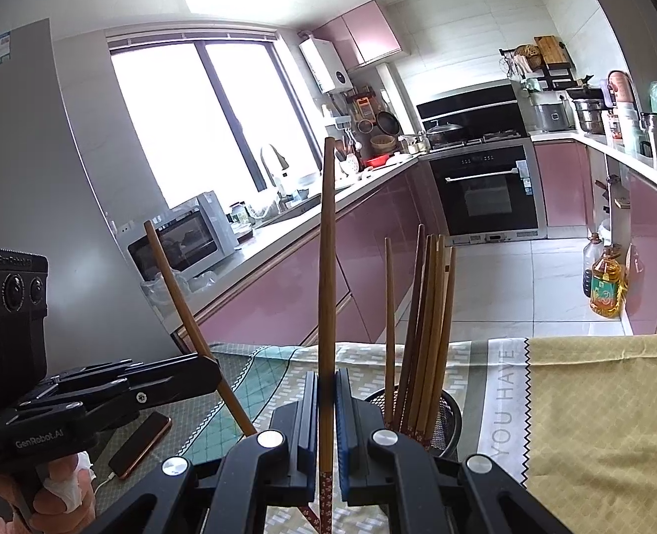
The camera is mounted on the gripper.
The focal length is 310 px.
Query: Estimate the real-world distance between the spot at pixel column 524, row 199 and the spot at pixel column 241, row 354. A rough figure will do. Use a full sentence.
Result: As the crow flies, the spot at pixel column 524, row 199 to the spot at pixel column 241, row 354 is 218 centimetres.
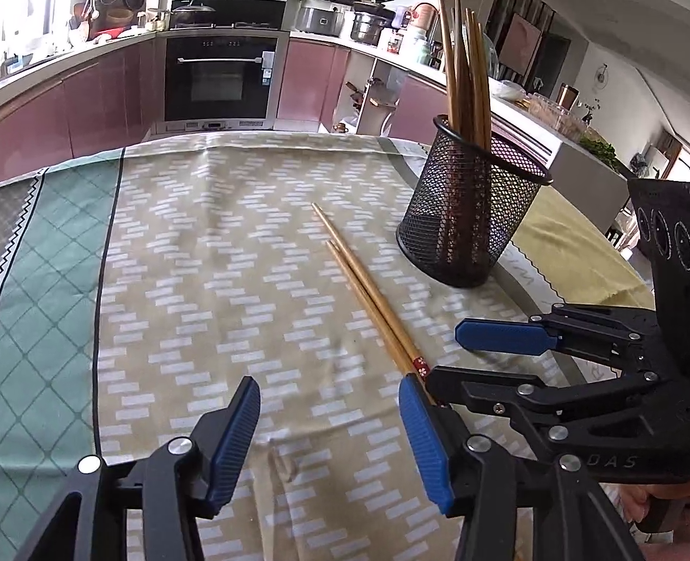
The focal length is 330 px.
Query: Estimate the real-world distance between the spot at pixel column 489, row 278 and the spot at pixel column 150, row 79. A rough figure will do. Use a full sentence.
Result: As the crow flies, the spot at pixel column 489, row 278 to the spot at pixel column 150, row 79 is 229 centimetres.
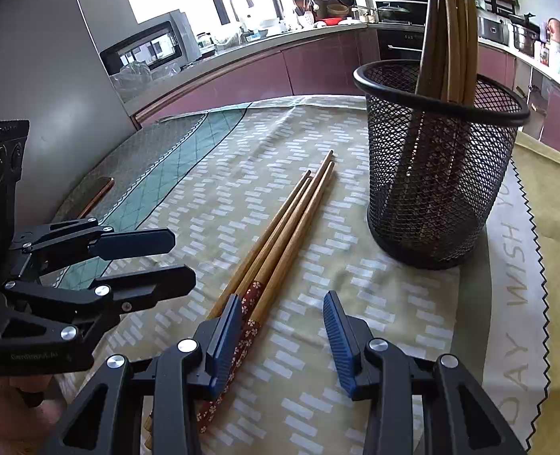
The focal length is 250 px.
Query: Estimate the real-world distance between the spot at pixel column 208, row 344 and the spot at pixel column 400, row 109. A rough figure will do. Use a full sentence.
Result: As the crow flies, the spot at pixel column 208, row 344 to the spot at pixel column 400, row 109 is 11 centimetres.
